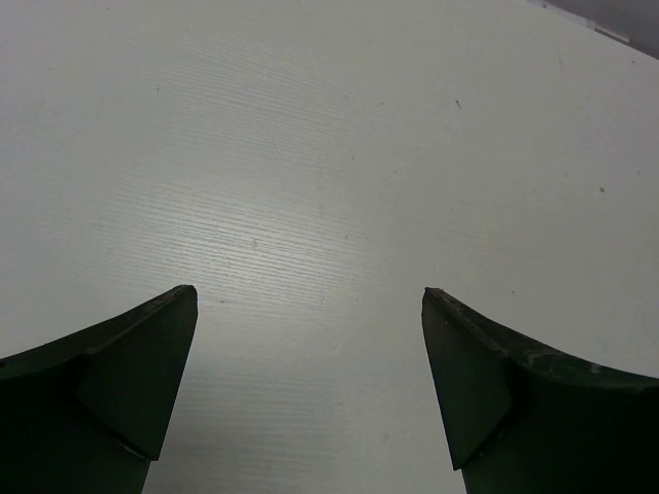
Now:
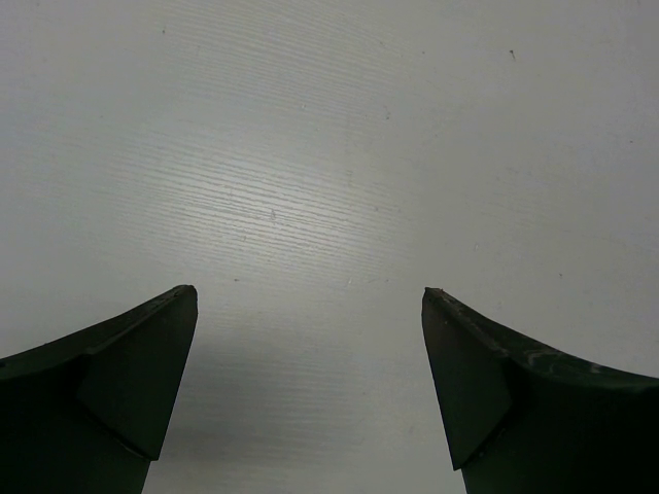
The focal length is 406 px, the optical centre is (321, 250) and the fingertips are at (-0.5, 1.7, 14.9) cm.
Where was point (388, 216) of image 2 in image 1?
[356, 243]
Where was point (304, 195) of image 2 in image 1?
[281, 225]
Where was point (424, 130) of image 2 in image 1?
[385, 168]
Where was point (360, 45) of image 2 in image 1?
[327, 98]
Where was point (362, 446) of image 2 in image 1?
[341, 454]
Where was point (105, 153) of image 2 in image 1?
[105, 192]
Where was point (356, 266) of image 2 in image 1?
[330, 287]
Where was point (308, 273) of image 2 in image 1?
[287, 294]
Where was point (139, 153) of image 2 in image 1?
[136, 192]
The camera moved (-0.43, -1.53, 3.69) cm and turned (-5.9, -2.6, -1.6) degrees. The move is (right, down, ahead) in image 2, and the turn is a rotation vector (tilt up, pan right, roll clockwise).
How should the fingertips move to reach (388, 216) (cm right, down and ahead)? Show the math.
Same point in image 1: (356, 243)
Lens distortion: small
Corrected for the turn = (356, 243) rotated by (5.9, 2.6, 1.6) degrees = (376, 202)
Disparity in y = 202 - 216 = -14 px
Pixels from centre = 202 - 250 = -48 px
Depth = (focal length · move down - pixels from centre · move ahead) / disparity = (406 · (-1.53) - (-48) · 3.69) / (-14) = (-621.18 - (-177.12)) / (-14) = -444.06 / (-14) = 31.7 cm
Right of the camera = (x - centre x) · depth / focal length = (388 - 321) · 31.7 / 406 = 5.2 cm
Down from the camera = (y - centre y) · depth / focal length = (216 - 250) · 31.7 / 406 = -2.7 cm
Offset = (right, down, depth) - fingertips = (5.2, -2.7, 31.7) - (-0.5, 1.7, 14.9) = (5.7, -4.4, 16.8) cm
Between the fingers? no
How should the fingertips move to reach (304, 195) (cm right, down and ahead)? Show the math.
Same point in image 1: (281, 225)
Lens distortion: small
Corrected for the turn = (281, 225) rotated by (5.9, 2.6, 1.6) degrees = (300, 182)
Disparity in y = 182 - 195 = -13 px
Pixels from centre = 182 - 250 = -68 px
Depth = (focal length · move down - pixels from centre · move ahead) / disparity = (406 · (-1.53) - (-68) · 3.69) / (-13) = (-621.18 - (-250.92)) / (-13) = -370.26 / (-13) = 28.5 cm
Right of the camera = (x - centre x) · depth / focal length = (304 - 321) · 28.5 / 406 = -1.2 cm
Down from the camera = (y - centre y) · depth / focal length = (195 - 250) · 28.5 / 406 = -3.9 cm
Offset = (right, down, depth) - fingertips = (-1.2, -3.9, 28.5) - (-0.5, 1.7, 14.9) = (-0.7, -5.6, 13.6) cm
Between the fingers? no
